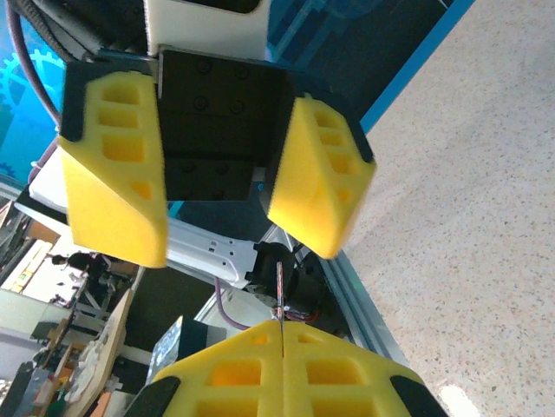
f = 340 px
Where along the depth axis is the point at (450, 330), counting from the camera? Round it.
=> 15 in
The point at (234, 171) — depth? Round it.
=> 7 in
Roughly how far is the point at (51, 326) from the point at (517, 254) in the actual scene? Round it.
=> 151 in
As seen in the photo, which lies farther from the camera: the point at (109, 38) or the point at (517, 254)?
=> The point at (517, 254)
Camera distance of the point at (56, 94)? Round it.
=> 26 in
What's the camera-distance offset of the point at (51, 326) beyond the point at (47, 36)? Round it.
=> 117 in
